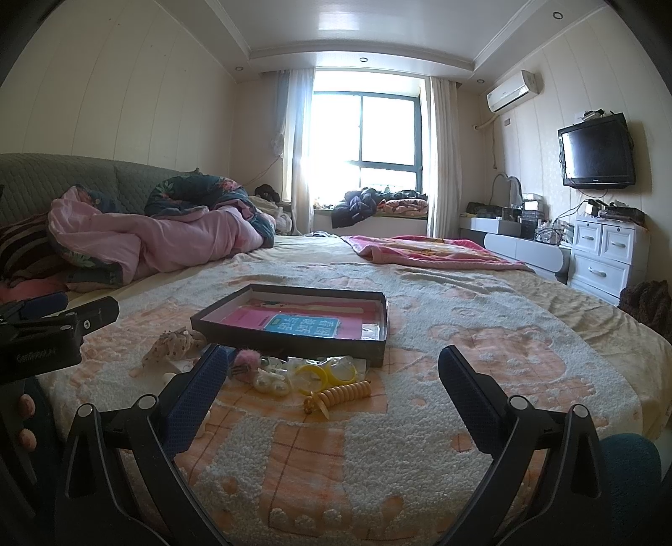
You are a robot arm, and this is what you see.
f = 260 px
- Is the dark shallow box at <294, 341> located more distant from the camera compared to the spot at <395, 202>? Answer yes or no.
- No.
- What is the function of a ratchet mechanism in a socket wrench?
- It allows the wrench to turn a fastener in one direction while moving freely in the other.
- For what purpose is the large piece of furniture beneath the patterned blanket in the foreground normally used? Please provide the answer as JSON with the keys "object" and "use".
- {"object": "bed", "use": "sleeping and resting"}
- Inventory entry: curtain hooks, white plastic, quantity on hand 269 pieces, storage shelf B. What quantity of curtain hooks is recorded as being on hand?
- 269 pieces
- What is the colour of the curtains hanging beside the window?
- The curtains are white.
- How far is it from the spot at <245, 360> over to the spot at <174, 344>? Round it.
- approx 0.1 m
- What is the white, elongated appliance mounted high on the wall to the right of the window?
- It is an air conditioner.
